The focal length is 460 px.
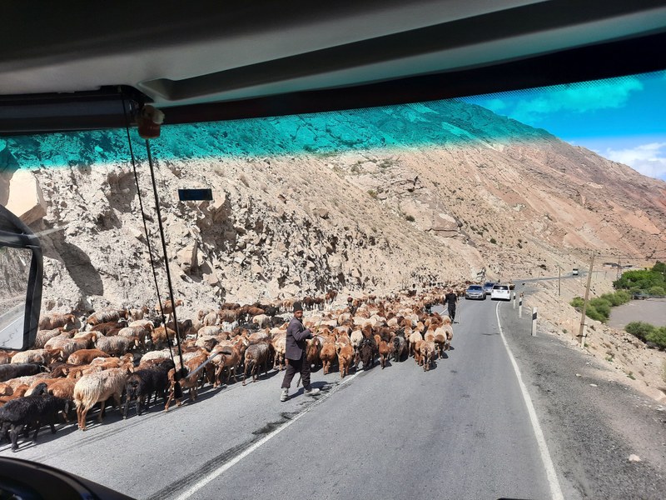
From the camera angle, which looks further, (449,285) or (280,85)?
(449,285)

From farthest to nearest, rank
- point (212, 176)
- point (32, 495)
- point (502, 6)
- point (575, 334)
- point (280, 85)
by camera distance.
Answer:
point (212, 176)
point (575, 334)
point (280, 85)
point (502, 6)
point (32, 495)

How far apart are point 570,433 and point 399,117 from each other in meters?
6.07

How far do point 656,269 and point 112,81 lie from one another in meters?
87.7

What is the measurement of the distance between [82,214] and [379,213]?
122 ft

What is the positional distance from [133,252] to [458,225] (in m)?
55.2

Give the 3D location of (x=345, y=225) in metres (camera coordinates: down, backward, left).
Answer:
(-2.17, -41.00, -1.14)

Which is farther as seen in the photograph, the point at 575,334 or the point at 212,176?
the point at 212,176

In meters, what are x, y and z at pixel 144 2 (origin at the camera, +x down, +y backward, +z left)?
(-1.08, -2.03, 0.82)

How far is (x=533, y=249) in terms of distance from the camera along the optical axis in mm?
79562

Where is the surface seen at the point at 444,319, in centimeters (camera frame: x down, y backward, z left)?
(233, -1557, -372)

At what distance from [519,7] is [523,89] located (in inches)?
21.7

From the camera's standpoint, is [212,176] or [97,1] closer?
[97,1]

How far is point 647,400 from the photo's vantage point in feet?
30.6

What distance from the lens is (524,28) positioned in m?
2.21

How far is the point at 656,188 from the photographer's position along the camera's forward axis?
3.76 meters

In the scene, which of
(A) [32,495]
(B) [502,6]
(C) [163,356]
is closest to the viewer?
(A) [32,495]

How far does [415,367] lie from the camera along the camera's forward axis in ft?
38.8

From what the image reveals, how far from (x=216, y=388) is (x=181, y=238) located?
53.6 ft

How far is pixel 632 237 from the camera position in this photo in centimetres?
5044

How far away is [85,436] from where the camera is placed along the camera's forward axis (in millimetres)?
7027

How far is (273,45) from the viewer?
2359 mm

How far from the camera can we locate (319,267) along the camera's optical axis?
106ft
